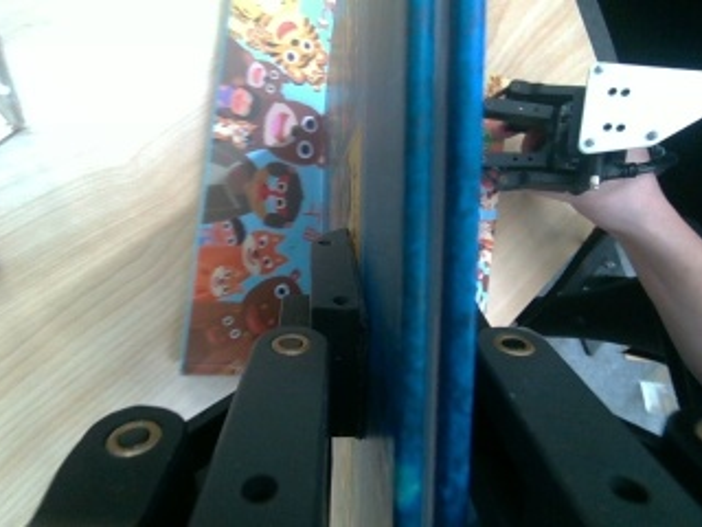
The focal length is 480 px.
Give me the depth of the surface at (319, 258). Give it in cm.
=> 11.1 centimeters, roughly.
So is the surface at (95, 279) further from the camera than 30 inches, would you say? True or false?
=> false
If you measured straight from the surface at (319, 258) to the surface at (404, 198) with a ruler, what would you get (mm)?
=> My estimate is 52 millimeters.
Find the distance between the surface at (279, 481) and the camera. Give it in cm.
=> Looks like 5.0 centimeters.
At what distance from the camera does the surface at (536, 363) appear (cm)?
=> The camera is 7.3 centimeters from the surface at (536, 363).
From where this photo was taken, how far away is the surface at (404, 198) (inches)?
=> Depth: 2.4 inches.
